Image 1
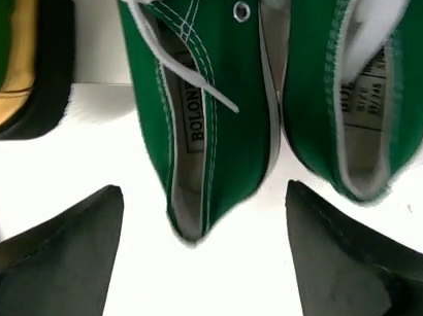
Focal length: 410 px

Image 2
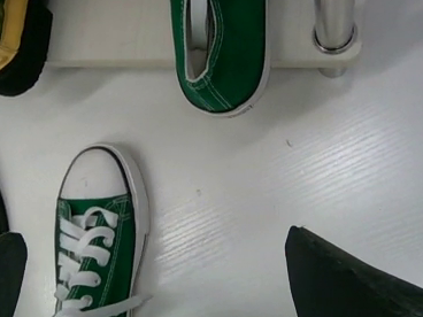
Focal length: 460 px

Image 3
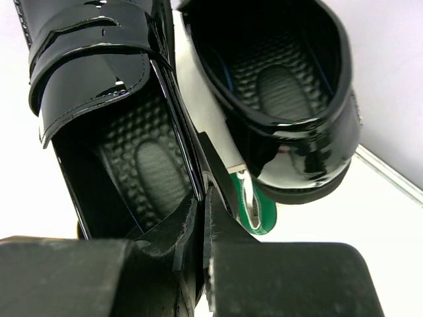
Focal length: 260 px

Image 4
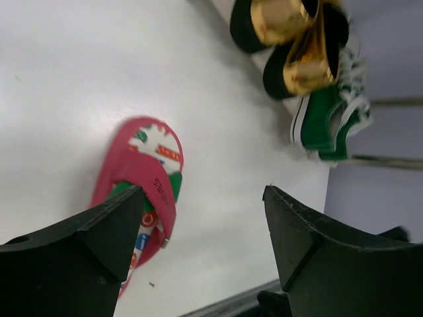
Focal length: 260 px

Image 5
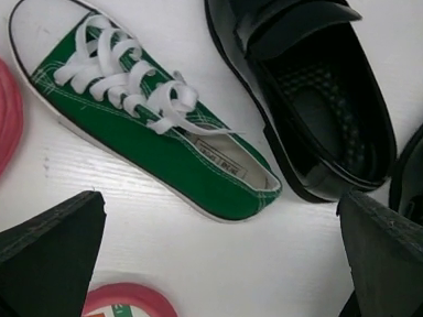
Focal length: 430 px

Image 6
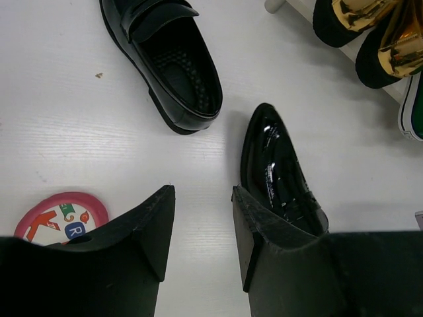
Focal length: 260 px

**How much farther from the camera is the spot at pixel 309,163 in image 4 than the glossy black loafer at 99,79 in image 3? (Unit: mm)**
542

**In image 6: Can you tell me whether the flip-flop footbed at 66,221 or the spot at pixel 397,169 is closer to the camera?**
flip-flop footbed at 66,221

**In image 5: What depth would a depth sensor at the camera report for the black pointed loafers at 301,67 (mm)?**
358

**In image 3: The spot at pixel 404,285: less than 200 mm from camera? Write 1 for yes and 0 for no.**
0

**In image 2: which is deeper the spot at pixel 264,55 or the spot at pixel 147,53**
spot at pixel 147,53

